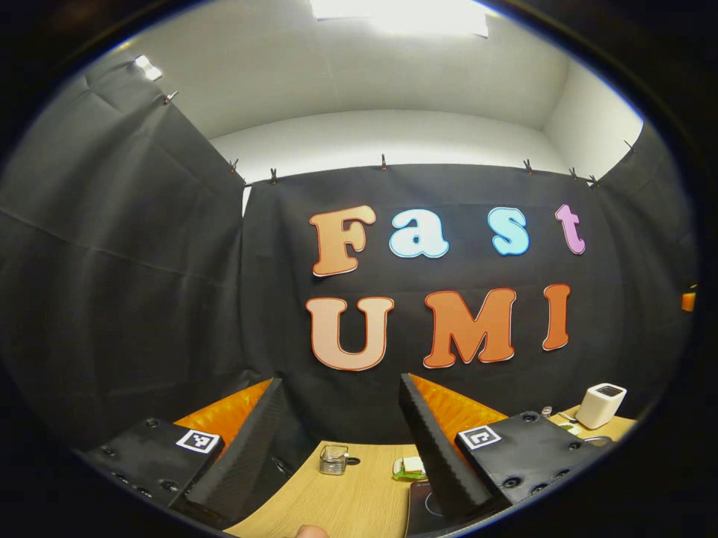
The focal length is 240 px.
Operator: Point x=177, y=251 is less than 800 millimetres from camera, true?
Robot: yes
Operator: Point x=292, y=437 is less than 380 millimetres from camera, true?
Robot: no
Operator: Point x=455, y=139 is less than 3400 millimetres from camera, true?
Robot: yes
Operator: Point x=369, y=133 is less than 3000 millimetres from camera, true?
Robot: yes
Operator: Point x=328, y=107 is less than 700 millimetres from camera, true?
Robot: no
Operator: Point x=159, y=362 is less than 200 millimetres from camera, true?
Robot: no
